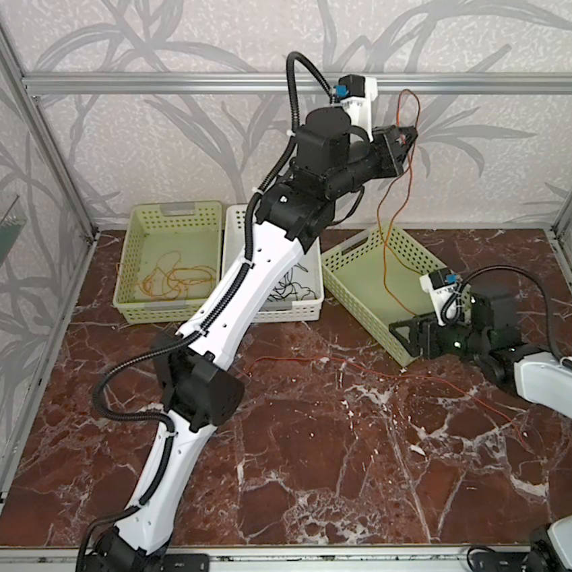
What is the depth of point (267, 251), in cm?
60.1
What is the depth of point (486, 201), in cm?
123.2
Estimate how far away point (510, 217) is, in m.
1.28
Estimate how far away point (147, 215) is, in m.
1.18
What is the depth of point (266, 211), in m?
0.62
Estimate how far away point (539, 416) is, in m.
0.93
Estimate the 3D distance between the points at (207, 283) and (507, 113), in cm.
74.1
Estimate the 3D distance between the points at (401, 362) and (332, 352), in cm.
13.9
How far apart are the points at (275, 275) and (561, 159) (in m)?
0.86
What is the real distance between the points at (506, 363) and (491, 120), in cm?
60.0
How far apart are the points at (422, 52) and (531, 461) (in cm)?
77.6
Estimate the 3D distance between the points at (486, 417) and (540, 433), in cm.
9.7
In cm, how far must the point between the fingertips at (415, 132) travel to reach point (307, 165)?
22.8
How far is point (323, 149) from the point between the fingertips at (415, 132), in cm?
22.8
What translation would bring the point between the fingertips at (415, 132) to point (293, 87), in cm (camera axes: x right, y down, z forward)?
-18.2, -0.8, -16.3
